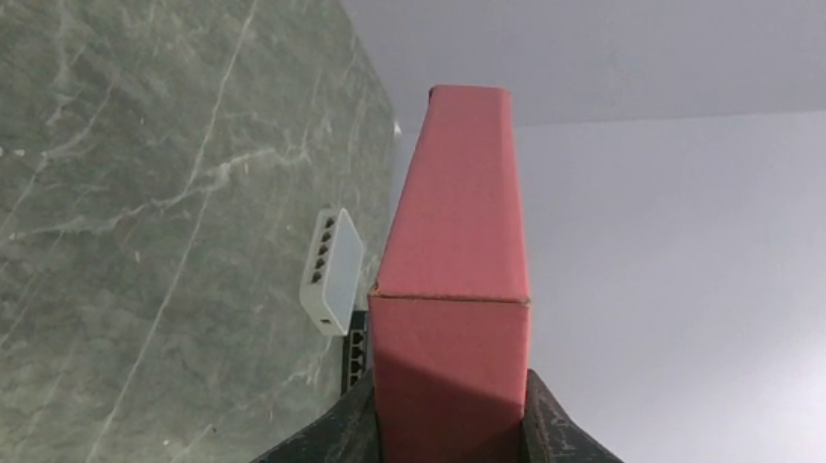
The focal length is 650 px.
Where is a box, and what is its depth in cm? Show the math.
Position in the image: (452, 328)
Edges: (373, 376), (527, 366)
Size in pixels = √((527 − 373)² + (376 − 366)²) = 154 px
True size ≈ 2.5 cm
Distance = focal length × true size / size in pixels = 650 × 2.5 / 154 = 10.6 cm
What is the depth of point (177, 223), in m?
0.391
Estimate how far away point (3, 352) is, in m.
0.270
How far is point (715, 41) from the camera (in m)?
0.725
